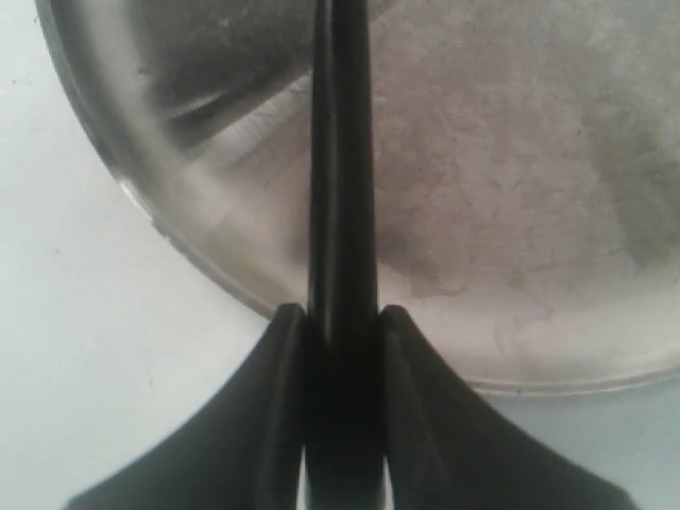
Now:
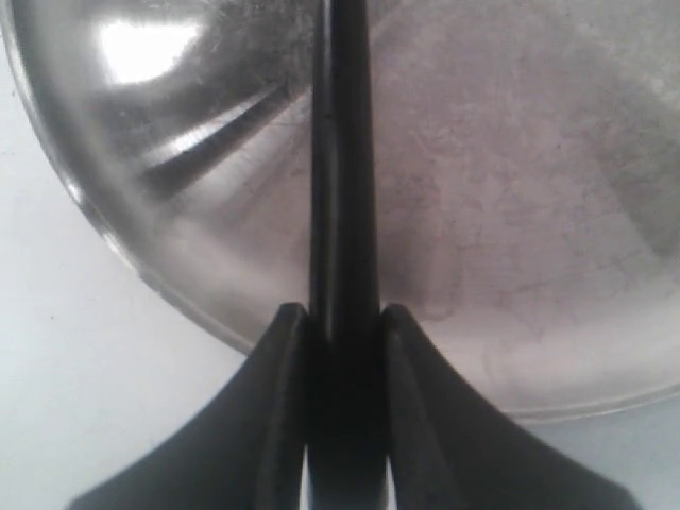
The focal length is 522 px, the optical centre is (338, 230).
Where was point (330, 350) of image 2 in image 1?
moved
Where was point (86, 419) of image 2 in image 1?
[90, 354]
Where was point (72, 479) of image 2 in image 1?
[71, 413]
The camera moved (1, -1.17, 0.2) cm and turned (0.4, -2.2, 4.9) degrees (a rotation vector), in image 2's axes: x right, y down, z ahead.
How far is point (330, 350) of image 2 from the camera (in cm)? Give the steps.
Match in image 1: it moved, so can't triangulate
Depth: about 12.0 cm
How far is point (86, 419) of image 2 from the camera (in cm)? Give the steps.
Match in image 1: (90, 354)
Lens distortion: small
Without the rotation = (90, 354) rotated by (-0.4, 2.2, -4.9) degrees = (125, 375)
Parallax in y = 375 - 419 = -44 px
Pixels from centre = 375 - 230 = 145 px
Depth = (focal length * move down - pixels from centre * move ahead) / parallax = (522 * (-1.17) - 145 * 0.2) / (-44) = (-610.74 - 29) / (-44) = -639.74 / (-44) = 14.5 cm
